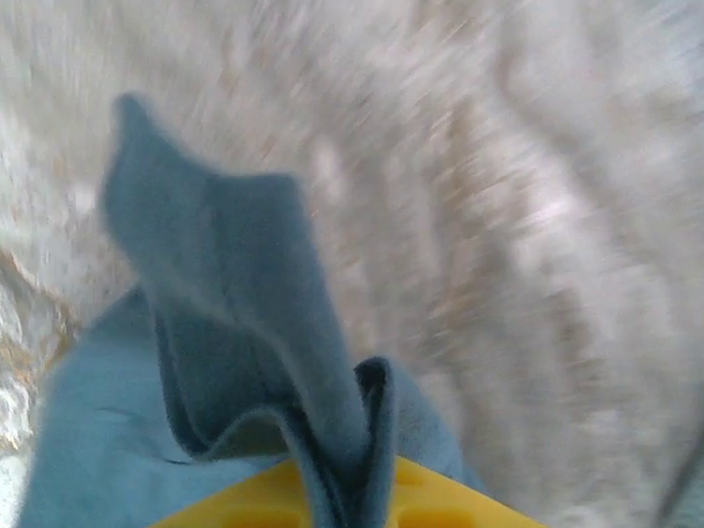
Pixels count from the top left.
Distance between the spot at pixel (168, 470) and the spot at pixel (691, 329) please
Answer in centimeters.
Best guess: 44.7cm.
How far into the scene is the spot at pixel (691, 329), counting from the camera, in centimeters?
46.7cm, roughly.
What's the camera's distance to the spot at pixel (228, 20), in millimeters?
It's 235mm away.
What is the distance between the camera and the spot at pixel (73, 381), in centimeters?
The spot at pixel (73, 381) sits about 22.1cm away.
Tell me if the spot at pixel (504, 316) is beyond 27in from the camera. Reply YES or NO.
NO
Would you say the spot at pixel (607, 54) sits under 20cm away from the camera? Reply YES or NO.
NO
